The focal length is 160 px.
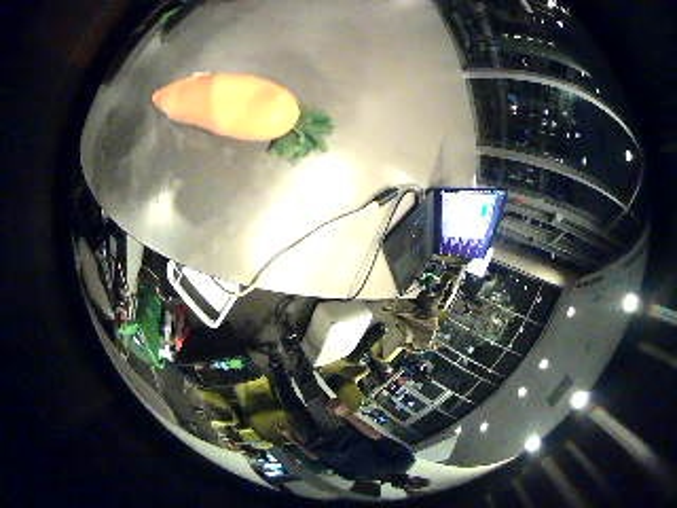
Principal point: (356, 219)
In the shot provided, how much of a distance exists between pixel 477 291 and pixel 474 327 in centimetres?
435.1

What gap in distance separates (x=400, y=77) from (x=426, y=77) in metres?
0.126

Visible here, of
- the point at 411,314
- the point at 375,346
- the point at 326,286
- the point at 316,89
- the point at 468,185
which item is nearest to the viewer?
the point at 316,89

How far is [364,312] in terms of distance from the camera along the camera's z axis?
1237 millimetres

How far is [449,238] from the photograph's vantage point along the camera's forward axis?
1.872 ft

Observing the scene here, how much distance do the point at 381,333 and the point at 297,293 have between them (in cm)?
249.8

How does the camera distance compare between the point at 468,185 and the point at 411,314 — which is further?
the point at 411,314

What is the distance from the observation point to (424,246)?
0.557 meters

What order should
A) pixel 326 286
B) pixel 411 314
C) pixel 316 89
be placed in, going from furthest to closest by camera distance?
pixel 411 314, pixel 326 286, pixel 316 89

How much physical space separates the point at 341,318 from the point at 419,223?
1.035m

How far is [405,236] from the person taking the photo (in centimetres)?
42.8

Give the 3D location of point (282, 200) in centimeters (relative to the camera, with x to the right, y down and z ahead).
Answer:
(-10.4, -1.7, 20.3)

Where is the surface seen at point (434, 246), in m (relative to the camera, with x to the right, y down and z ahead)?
(0.332, 0.149, 0.644)

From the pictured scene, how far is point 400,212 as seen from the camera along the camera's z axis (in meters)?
0.408

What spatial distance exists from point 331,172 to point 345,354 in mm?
1753

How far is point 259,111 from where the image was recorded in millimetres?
108

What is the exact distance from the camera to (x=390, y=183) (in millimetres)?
345

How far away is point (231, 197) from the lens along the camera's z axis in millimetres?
157

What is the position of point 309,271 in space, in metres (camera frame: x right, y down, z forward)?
(-0.088, 0.107, 0.267)

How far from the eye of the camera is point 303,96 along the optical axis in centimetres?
17.4

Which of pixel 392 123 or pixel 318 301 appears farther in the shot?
pixel 318 301

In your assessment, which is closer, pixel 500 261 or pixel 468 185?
pixel 468 185

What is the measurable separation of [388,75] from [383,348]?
3.573m
